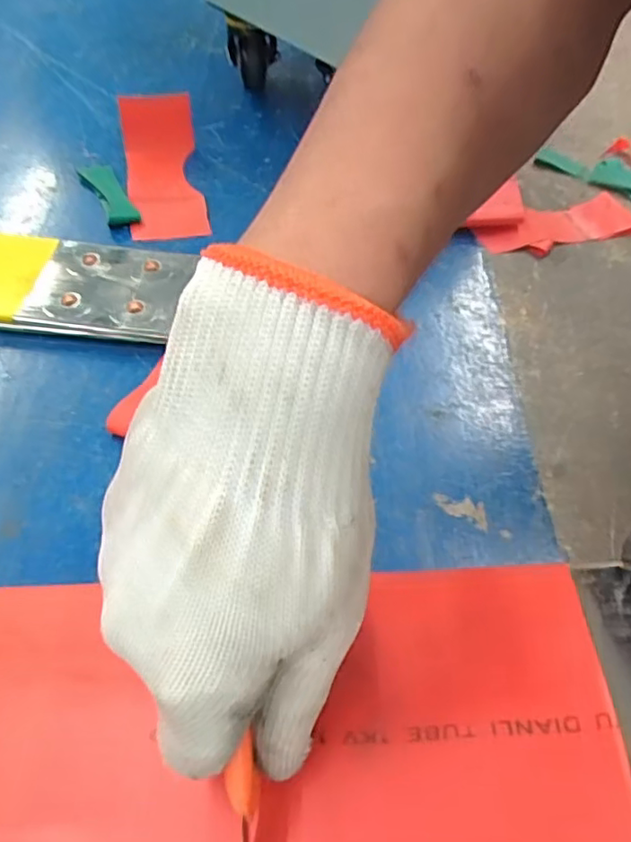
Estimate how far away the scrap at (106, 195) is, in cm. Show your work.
Opposite edges: (92, 164), (128, 226)
Real size ≈ 6.8 cm
Size in pixels = sqrt((128 - 92)^2 + (226 - 164)^2) = 72 px
Focal length ≈ 620 px
Distance from the camera = focal length * real size / size in pixels = 620 * 6.8 / 72 = 58.6 cm
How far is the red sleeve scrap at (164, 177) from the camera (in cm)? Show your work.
Opposite edges: (157, 94), (172, 240)
Real size ≈ 14.2 cm
Size in pixels = sqrt((172 - 157)^2 + (240 - 94)^2) = 147 px
Distance from the camera = focal length * real size / size in pixels = 620 * 14.2 / 147 = 59.9 cm
